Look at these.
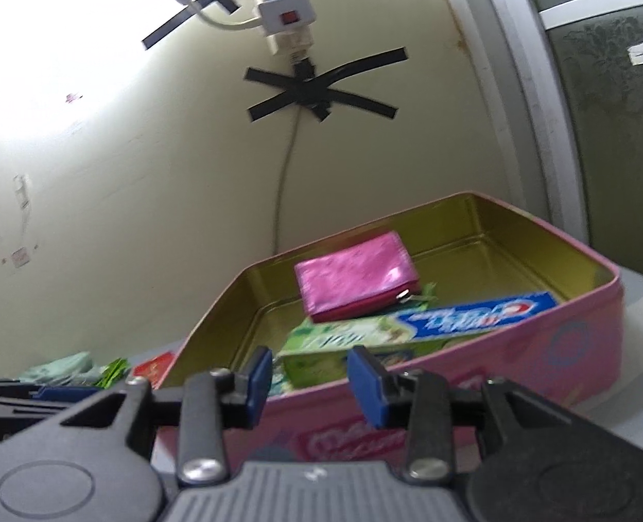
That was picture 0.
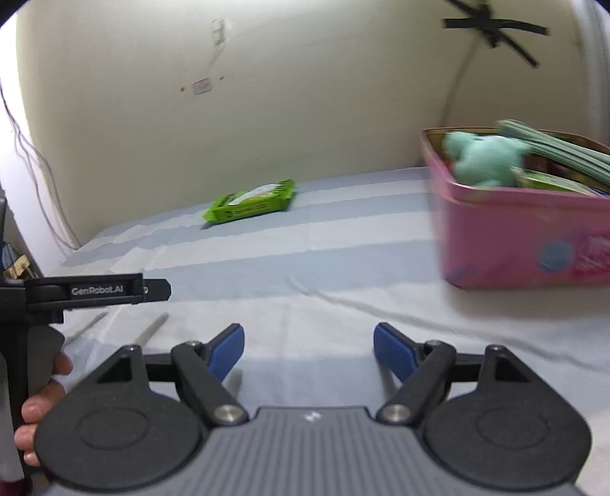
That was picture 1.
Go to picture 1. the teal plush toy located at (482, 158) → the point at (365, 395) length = 8.2 inches
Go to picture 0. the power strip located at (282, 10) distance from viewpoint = 14.8 inches
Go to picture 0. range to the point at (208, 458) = 2.3 inches
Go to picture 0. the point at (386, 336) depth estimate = 9.8 inches
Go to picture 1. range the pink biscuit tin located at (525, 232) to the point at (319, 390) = 6.0 inches
